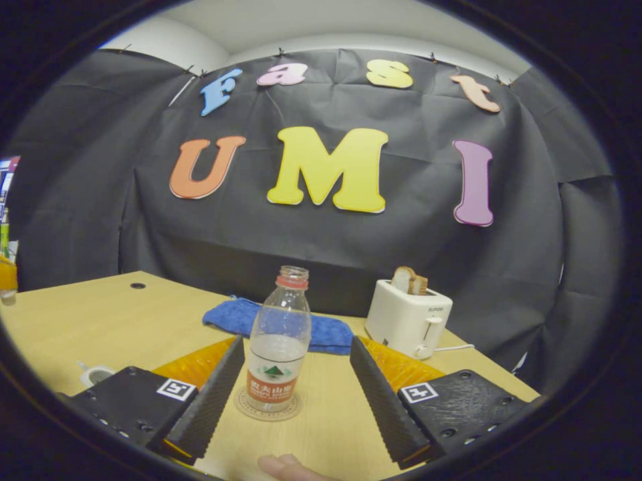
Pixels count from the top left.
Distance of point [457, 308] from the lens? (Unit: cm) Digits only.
54

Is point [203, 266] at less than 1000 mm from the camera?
Yes.

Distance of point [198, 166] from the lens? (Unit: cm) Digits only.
72

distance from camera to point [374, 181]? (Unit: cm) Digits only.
57

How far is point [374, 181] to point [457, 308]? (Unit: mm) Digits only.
506

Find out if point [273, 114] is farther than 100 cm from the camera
No.

